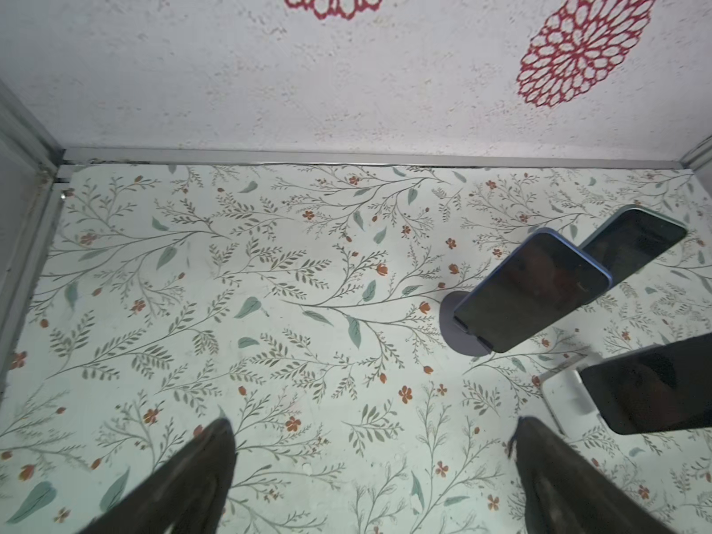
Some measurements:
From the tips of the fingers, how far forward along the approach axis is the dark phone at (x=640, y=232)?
23.2 cm
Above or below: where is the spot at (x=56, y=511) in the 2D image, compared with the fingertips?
below
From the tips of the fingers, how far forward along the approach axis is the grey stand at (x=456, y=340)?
24.1 cm
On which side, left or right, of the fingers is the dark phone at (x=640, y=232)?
right
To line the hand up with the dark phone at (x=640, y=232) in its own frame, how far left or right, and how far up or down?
right: 28.2 cm and down: 2.5 cm
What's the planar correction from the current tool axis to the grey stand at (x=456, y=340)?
right: 10.3 cm and down: 16.7 cm
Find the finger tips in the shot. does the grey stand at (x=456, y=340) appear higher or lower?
higher
